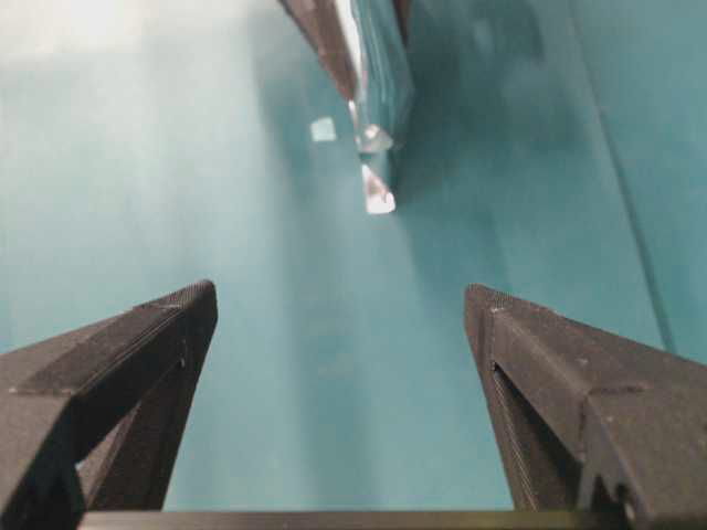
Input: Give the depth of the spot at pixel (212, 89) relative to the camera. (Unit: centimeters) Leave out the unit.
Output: 40.7
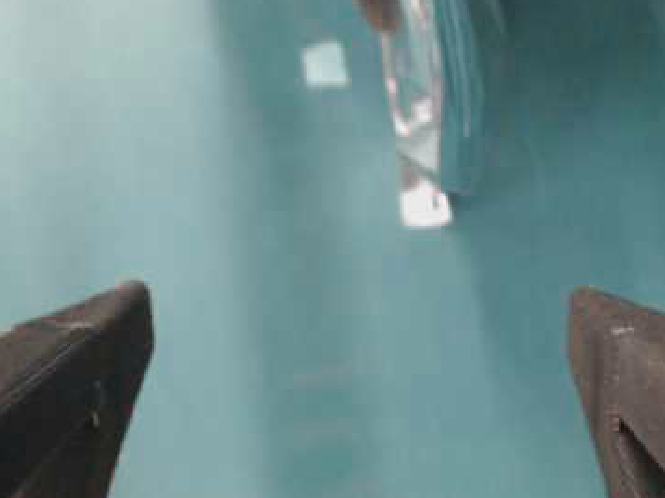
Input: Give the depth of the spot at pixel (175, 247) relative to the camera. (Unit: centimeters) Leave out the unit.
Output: 36.7
